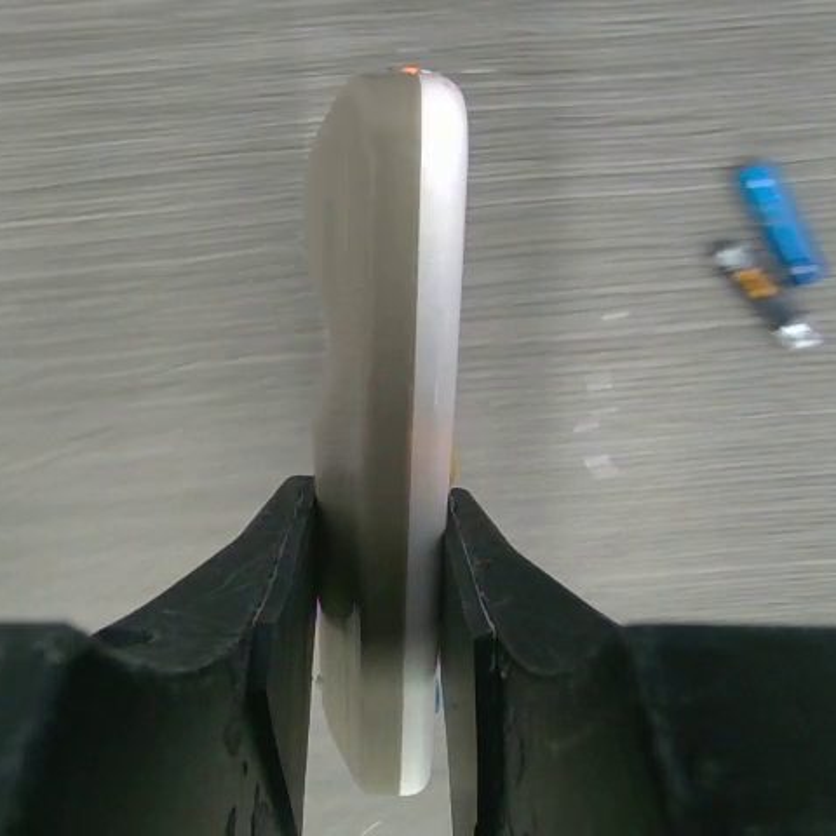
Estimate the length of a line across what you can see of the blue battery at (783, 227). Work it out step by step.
Real size ≈ 4.4 cm
Edge pixels: (751, 162), (811, 284)
Apparent size = sqrt((811 - 751)^2 + (284 - 162)^2) = 136 px
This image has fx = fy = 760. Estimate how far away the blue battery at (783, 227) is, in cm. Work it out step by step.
Distance from the camera = focal length * real size / apparent size = 760 * 4.4 / 136 = 24.6 cm
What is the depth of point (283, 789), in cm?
9.0
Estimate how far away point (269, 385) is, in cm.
25.7
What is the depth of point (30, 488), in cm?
26.3
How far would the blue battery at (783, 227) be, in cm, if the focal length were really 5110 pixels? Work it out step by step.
Distance from the camera = focal length * real size / apparent size = 5110 * 4.4 / 136 = 165.3 cm
